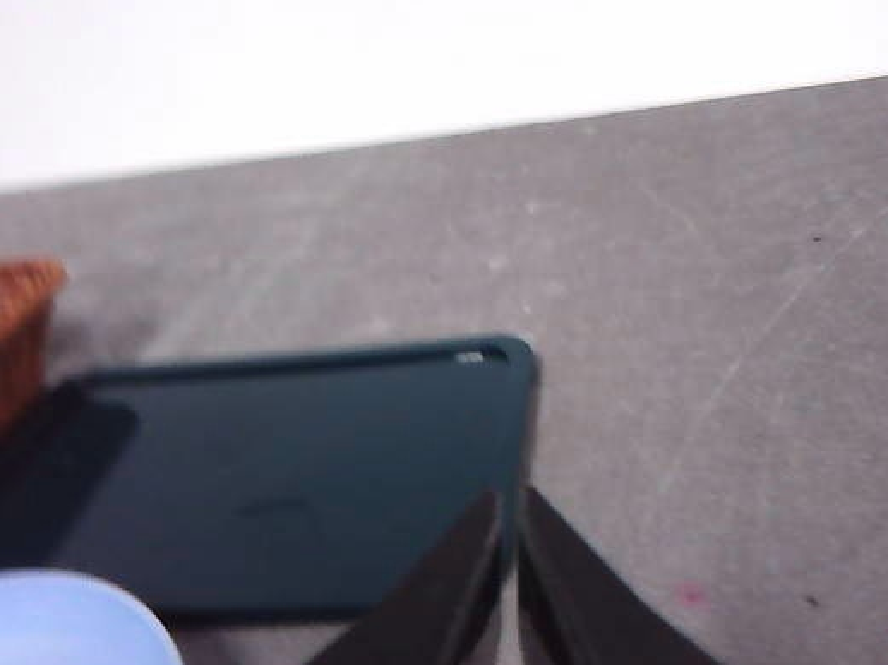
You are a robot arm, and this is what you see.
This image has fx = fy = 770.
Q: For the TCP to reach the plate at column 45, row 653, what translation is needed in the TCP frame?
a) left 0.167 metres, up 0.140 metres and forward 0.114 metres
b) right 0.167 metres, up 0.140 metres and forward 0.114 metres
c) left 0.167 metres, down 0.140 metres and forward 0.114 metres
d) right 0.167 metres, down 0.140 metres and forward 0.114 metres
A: c) left 0.167 metres, down 0.140 metres and forward 0.114 metres
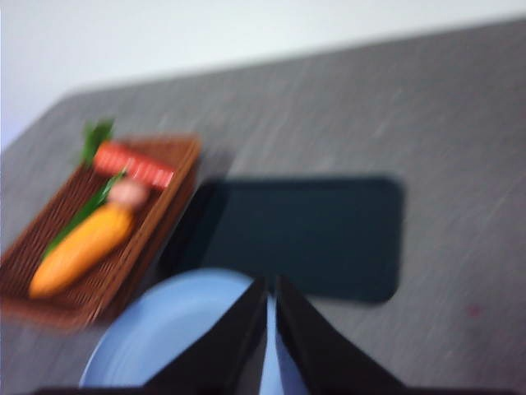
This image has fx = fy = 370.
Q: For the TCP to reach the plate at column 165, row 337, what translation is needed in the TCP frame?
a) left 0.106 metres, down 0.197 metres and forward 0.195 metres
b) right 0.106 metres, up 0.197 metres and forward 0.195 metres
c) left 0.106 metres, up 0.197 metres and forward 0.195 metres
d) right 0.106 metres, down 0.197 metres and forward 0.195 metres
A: a) left 0.106 metres, down 0.197 metres and forward 0.195 metres
